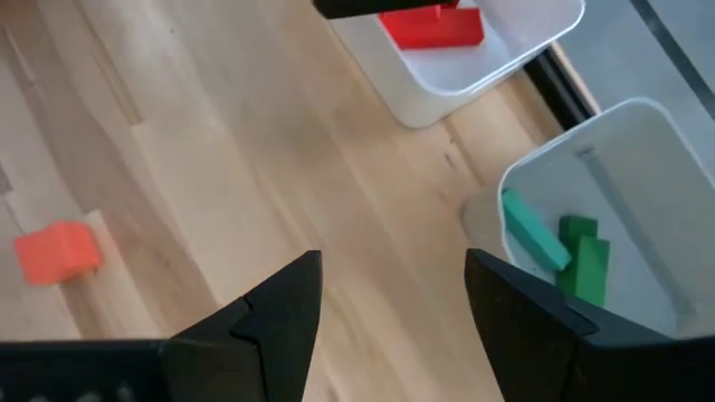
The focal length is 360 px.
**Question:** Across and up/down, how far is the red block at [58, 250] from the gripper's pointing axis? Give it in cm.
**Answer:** 20.8 left, then 5.5 down

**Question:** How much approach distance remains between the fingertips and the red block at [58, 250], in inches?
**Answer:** 4.2

